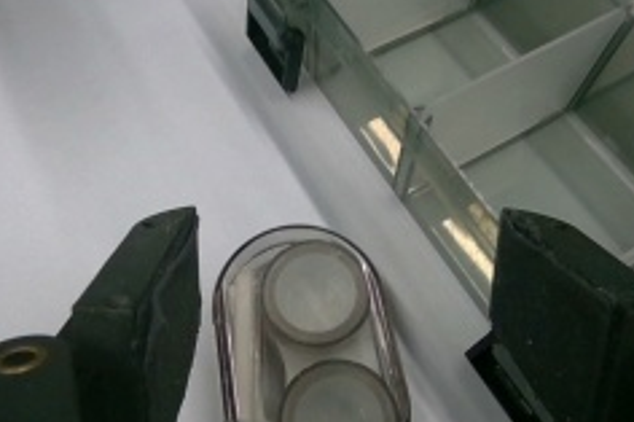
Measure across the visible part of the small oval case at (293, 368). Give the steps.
Actual size: about 4.0 cm
Edge pixels: (219, 379), (398, 353)
Apparent size = sqrt((398 - 219)^2 + (379 - 353)^2) = 181 px
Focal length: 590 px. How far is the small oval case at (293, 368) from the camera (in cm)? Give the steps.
Depth = focal length * actual size / apparent size = 590 * 4.0 / 181 = 13.0 cm
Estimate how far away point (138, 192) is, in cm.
17.1
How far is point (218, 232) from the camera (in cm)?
16.4
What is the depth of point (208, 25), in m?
0.20
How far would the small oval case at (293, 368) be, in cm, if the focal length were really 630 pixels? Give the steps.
Depth = focal length * actual size / apparent size = 630 * 4.0 / 181 = 13.9 cm
